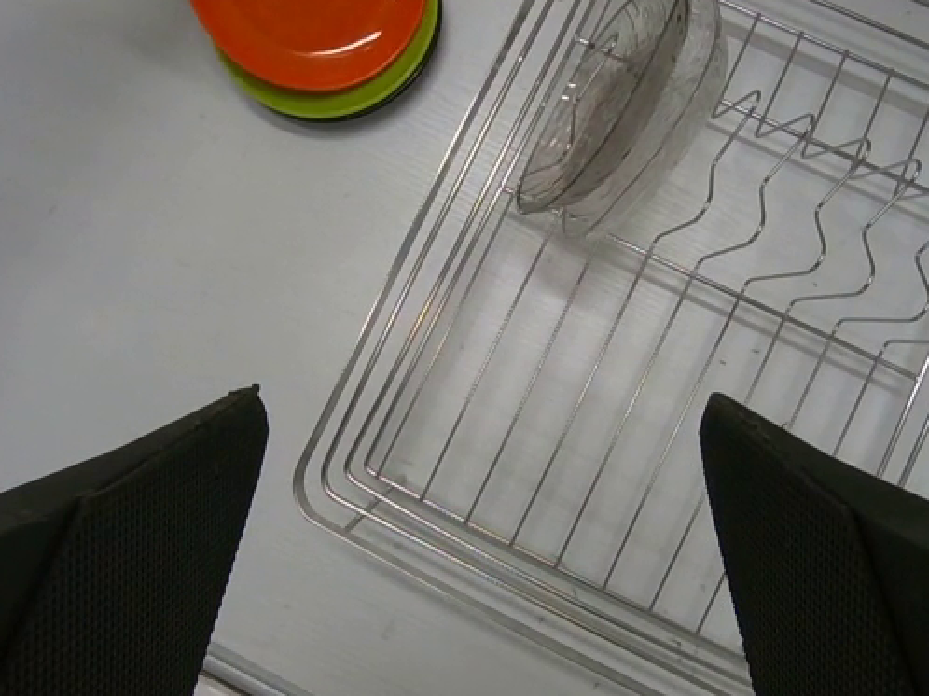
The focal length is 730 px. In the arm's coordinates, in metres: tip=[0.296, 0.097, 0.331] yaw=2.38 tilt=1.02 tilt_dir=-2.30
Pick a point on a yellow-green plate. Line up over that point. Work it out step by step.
Yellow-green plate: at (306, 105)
Spot straight below the gripper: (533, 417)
Offset right in the picture ~ -0.145 m
Offset up in the picture ~ 0.199 m
Picture right, in the arm's axes = (cos(yaw), sin(yaw)) = (cos(2.38), sin(2.38)) = (-0.724, 0.690)
Picture up, in the arm's axes = (-sin(yaw), cos(yaw)) = (-0.690, -0.724)
Move = offset right * picture right + offset up * picture up = -0.145 * (-0.724, 0.690) + 0.199 * (-0.690, -0.724) = (-0.032, -0.244) m
Goal = tip + move = (0.296, 0.097) + (-0.032, -0.244) = (0.264, -0.147) m
Length of the move = sqrt((-0.032)**2 + (-0.244)**2) = 0.246 m
Lined up before the move (within 0.02 m)? 0.246 >= 0.02, so no
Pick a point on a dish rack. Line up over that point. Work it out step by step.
Dish rack: at (860, 258)
Spot straight below the gripper: (533, 417)
Offset right in the picture ~ 0.208 m
Offset up in the picture ~ 0.102 m
Picture right, in the arm's axes = (cos(yaw), sin(yaw)) = (cos(2.38), sin(2.38)) = (-0.724, 0.690)
Picture up, in the arm's axes = (-sin(yaw), cos(yaw)) = (-0.690, -0.724)
Move = offset right * picture right + offset up * picture up = 0.208 * (-0.724, 0.690) + 0.102 * (-0.690, -0.724) = (-0.221, 0.070) m
Goal = tip + move = (0.296, 0.097) + (-0.221, 0.070) = (0.075, 0.167) m
Length of the move = sqrt((-0.221)**2 + 0.070**2) = 0.232 m
Lined up before the move (within 0.02 m)? 0.232 >= 0.02, so no
